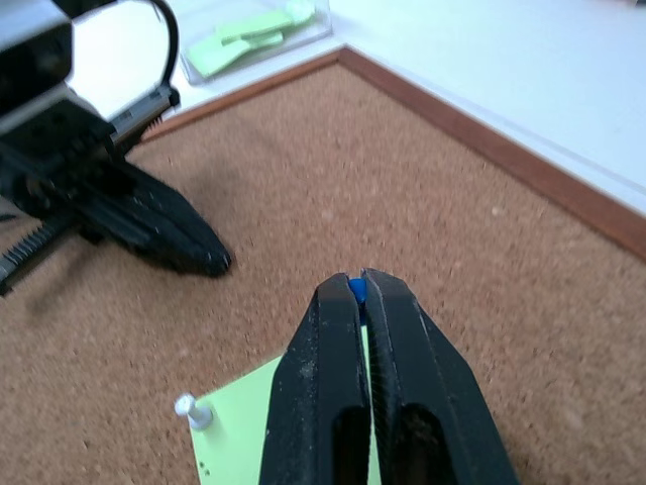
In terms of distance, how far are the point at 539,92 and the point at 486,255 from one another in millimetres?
147

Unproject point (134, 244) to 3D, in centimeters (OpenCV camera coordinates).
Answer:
(-7.7, 0.0, 16.7)

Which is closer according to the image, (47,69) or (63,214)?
(47,69)

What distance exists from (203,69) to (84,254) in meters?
0.216

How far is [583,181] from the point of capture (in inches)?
6.69

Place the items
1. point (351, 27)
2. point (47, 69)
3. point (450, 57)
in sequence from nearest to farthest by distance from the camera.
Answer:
point (47, 69) → point (450, 57) → point (351, 27)

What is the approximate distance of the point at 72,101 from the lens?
177mm

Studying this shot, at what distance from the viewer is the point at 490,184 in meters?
0.182

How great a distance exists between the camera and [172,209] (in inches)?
6.81

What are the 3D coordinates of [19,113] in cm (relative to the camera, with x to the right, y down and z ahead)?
(-12.7, -5.5, 16.9)

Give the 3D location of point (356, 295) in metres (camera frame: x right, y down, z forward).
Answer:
(0.009, 0.012, 0.090)

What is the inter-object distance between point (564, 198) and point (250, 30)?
0.314 metres

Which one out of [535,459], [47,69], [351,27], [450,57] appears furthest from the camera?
[351,27]

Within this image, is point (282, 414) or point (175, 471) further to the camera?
point (175, 471)

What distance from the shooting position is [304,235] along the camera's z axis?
18.2cm

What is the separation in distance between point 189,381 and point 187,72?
0.299 m

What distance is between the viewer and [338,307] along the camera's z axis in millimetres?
79

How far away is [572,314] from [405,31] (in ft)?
0.914

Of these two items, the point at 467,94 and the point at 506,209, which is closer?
the point at 506,209

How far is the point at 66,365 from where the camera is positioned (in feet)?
0.523

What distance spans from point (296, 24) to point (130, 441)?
0.363 m

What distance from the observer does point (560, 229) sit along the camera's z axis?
6.22 inches

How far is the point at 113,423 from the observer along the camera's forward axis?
0.457 feet
